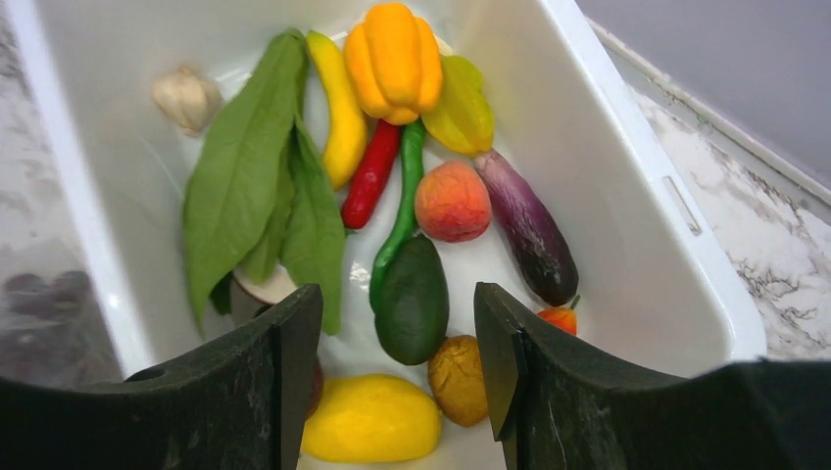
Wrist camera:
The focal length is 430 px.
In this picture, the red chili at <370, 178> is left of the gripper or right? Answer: left
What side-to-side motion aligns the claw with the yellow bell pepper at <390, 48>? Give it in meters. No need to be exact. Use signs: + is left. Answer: 0.01
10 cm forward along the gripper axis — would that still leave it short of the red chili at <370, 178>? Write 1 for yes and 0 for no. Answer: 1
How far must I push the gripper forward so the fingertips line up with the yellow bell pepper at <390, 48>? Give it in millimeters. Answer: 233
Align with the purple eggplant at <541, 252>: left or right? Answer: right
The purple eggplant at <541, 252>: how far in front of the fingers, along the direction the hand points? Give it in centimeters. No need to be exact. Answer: 13
